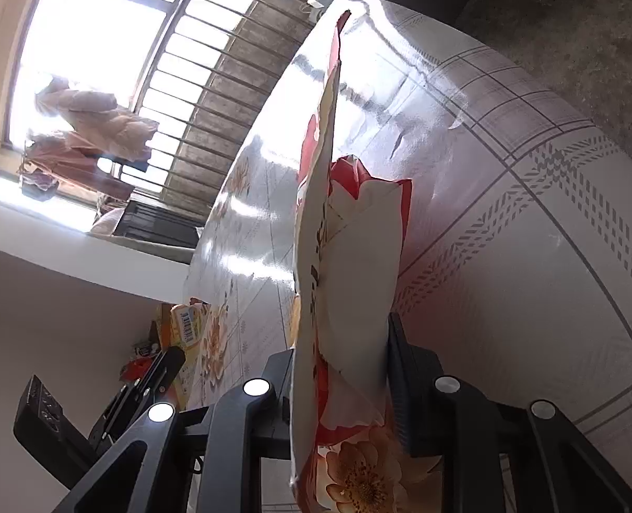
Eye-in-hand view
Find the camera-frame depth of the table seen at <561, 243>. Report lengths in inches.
4 in.
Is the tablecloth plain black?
No, it's pale and patterned.
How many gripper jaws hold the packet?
Two.
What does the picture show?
A black gripper holds a white and red packet over a table with a shiny patterned cover, with clothes hanging by a bright barred window behind.
